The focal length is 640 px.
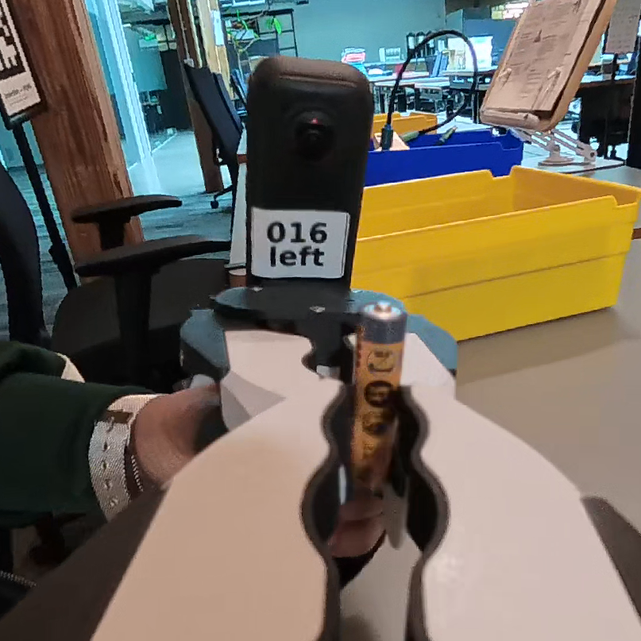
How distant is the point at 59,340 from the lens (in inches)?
48.73

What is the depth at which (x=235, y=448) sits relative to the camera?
4.14 inches

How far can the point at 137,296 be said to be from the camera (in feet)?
3.575

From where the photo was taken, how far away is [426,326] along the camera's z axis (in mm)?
240

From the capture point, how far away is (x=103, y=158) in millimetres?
1856

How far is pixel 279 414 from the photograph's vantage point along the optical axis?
0.375ft

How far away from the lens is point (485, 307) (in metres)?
0.530

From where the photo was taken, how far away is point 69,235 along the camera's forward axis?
187.0 centimetres

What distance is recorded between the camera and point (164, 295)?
1199 millimetres
